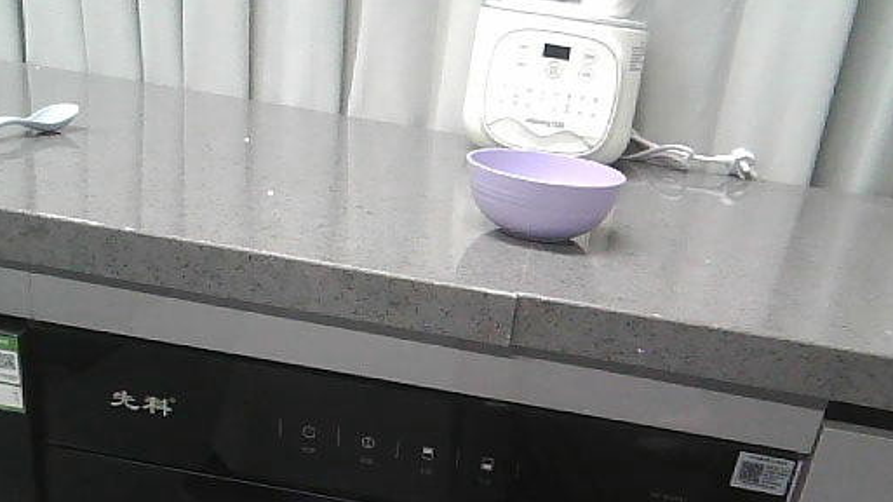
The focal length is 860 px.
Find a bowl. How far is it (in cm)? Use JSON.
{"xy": [545, 197], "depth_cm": 67.5}
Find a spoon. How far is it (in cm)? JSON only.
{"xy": [51, 119], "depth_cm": 84.8}
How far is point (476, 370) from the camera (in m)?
0.634
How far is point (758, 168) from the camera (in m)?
1.161
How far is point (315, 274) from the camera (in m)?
0.609
